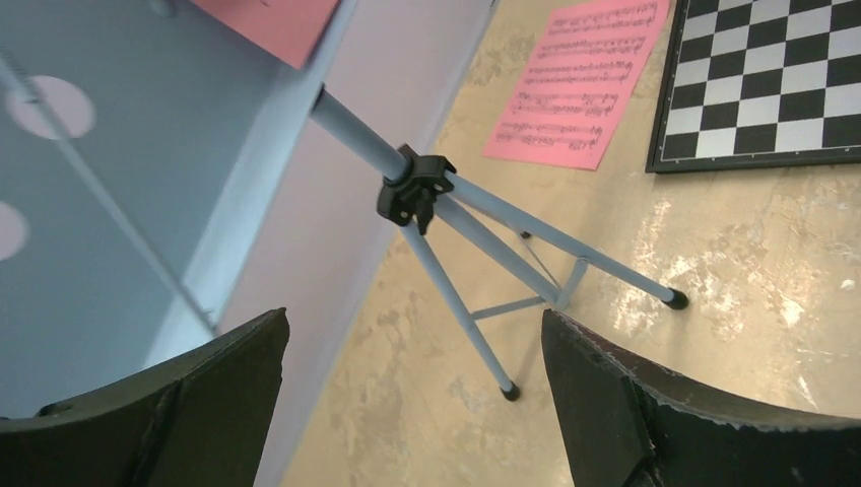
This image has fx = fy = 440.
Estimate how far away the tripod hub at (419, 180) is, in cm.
31.6
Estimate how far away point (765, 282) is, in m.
0.416
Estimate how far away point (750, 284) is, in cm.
42.3
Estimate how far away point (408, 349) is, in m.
0.650
